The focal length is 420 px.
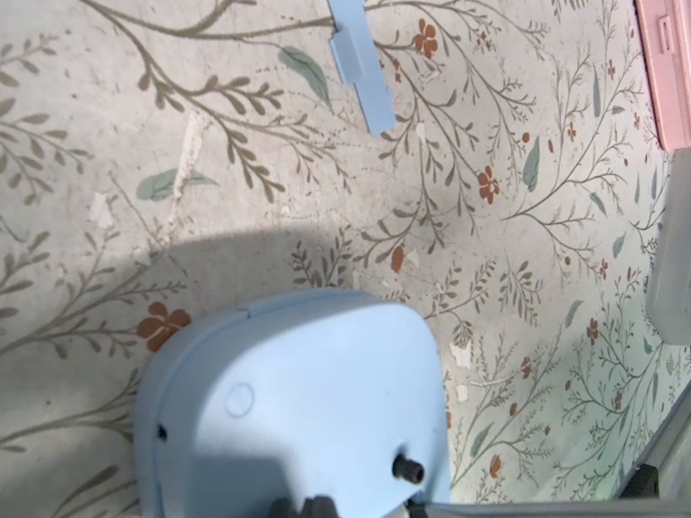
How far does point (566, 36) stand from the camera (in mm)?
291

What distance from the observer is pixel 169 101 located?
0.115 m

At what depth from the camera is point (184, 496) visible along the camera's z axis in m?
0.076

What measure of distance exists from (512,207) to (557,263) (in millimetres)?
64

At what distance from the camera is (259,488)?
0.085 metres

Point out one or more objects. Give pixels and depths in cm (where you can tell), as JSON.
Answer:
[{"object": "yellow-handled screwdriver", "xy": [539, 510]}, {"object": "light-blue alarm", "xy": [294, 402], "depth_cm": 9.0}]

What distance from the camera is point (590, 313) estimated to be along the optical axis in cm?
31.6

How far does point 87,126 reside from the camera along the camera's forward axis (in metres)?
0.100

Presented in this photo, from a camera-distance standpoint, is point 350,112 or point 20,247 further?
point 350,112

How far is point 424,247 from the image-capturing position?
0.191m

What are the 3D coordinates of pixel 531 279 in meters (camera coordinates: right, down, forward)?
(0.106, 0.012, 0.258)

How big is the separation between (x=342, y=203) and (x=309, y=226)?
0.058 ft

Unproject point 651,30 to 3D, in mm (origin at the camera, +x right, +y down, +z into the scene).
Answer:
(239, -169, 374)

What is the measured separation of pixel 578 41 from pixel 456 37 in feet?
0.464

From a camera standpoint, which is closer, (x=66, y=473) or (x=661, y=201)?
(x=66, y=473)

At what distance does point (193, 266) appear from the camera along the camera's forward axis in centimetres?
11.8

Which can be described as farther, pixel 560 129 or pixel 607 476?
pixel 607 476

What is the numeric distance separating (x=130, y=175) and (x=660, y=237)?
18.27 inches
